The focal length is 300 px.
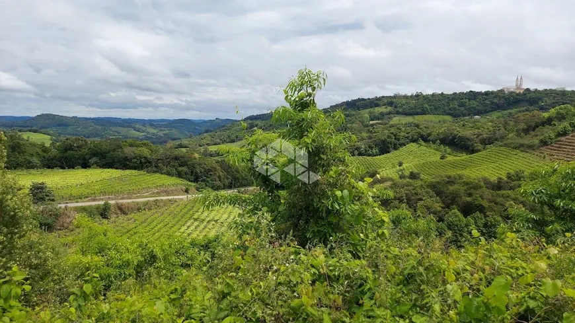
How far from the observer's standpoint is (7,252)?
6.72 meters

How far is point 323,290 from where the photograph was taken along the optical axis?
2.13m

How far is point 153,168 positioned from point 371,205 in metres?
69.5

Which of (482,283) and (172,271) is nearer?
(482,283)

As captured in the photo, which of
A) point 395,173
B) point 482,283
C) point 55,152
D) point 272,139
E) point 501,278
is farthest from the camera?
point 55,152

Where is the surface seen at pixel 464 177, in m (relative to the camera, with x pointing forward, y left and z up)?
(34.34, -20.10, -1.80)

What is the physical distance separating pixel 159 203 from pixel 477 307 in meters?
49.0

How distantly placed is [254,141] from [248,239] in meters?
1.68

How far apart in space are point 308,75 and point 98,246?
1125 cm

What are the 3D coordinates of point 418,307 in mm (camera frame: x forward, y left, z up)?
(2088, -907, -1010)

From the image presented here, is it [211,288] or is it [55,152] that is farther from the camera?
[55,152]

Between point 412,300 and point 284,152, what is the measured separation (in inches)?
90.1

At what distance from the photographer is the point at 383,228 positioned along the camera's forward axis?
3.64 meters

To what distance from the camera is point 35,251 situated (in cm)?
732

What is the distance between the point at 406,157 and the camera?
2542 inches

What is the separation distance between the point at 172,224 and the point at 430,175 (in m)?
38.4

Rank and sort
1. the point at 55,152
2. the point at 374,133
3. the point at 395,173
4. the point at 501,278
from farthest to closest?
the point at 374,133, the point at 55,152, the point at 395,173, the point at 501,278

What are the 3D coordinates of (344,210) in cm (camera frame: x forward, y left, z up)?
(368, -70, -60)

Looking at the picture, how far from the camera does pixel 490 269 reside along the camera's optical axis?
2.31 meters

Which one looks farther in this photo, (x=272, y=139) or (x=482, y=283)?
(x=272, y=139)

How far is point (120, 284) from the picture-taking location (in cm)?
618

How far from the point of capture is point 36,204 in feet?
111

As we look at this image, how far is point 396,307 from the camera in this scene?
2053 mm
